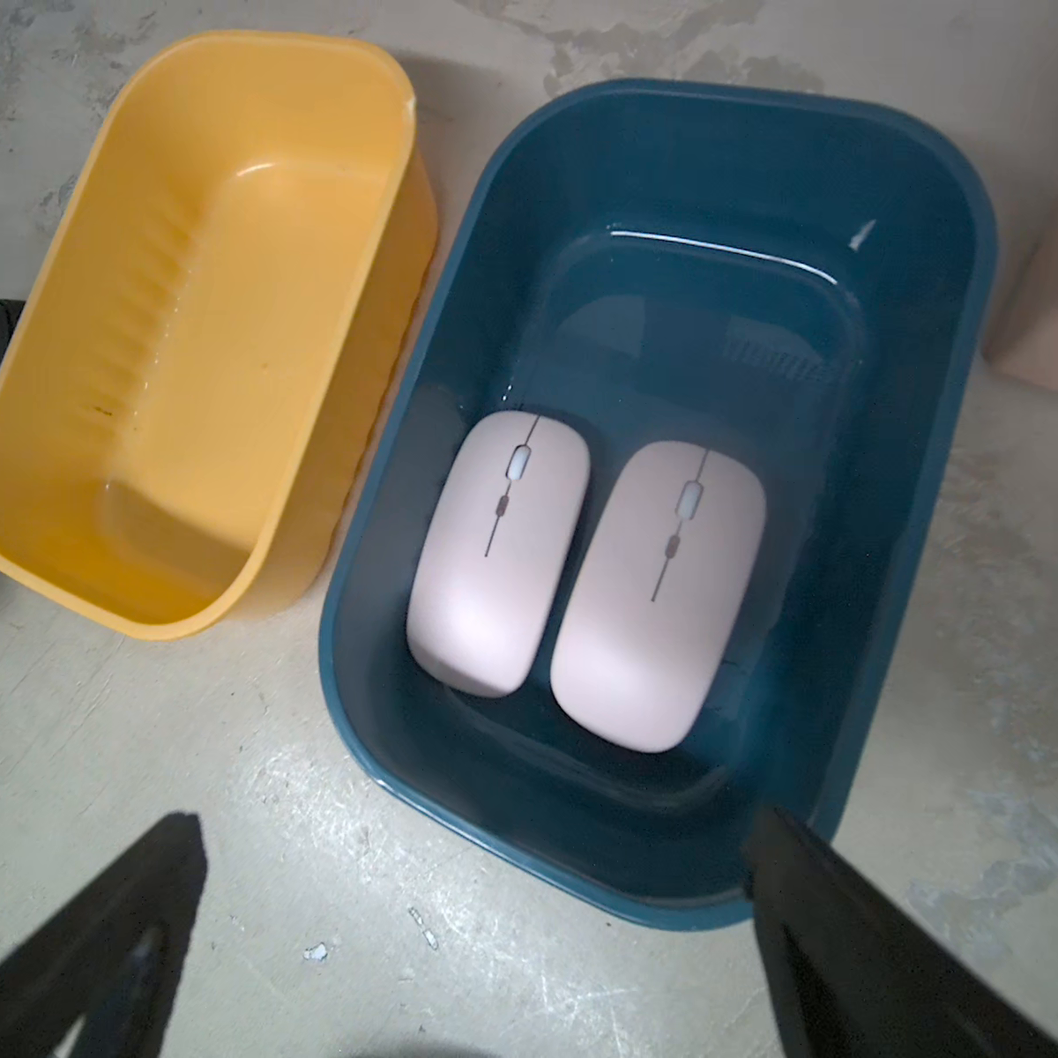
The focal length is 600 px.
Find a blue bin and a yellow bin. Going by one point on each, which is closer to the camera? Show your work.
Blue bin: pixel (716, 277), depth ≈ 25.5 cm
Yellow bin: pixel (169, 443), depth ≈ 31.7 cm
Depths: 25.5 < 31.7
Closer to the camera: blue bin
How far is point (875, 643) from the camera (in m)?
0.162
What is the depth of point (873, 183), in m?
0.205
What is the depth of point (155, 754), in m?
0.289
